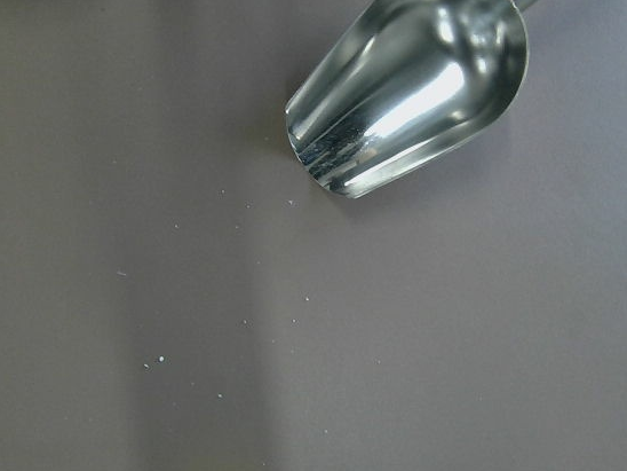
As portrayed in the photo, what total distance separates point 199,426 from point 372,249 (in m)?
0.160

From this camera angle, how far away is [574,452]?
1.106ft

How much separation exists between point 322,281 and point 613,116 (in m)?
0.210

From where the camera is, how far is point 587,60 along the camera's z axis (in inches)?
12.71

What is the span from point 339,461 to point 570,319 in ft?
0.570

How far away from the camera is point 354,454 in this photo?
34.4 cm

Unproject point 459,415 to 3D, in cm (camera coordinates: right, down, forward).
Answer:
(9.4, 11.5, 33.9)

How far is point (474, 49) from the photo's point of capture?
29.8 cm

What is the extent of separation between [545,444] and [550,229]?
138 millimetres

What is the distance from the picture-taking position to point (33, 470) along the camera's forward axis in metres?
0.354

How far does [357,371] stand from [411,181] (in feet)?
0.414

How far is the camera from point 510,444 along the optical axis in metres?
0.339

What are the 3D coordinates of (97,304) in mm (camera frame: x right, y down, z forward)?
(-139, 44, 346)

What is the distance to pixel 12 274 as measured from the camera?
0.348 meters

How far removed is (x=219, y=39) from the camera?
0.333 meters

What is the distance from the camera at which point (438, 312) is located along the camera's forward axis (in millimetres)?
336

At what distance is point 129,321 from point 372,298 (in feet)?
0.515

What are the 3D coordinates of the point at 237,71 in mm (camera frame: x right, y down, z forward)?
(-48, -103, 334)
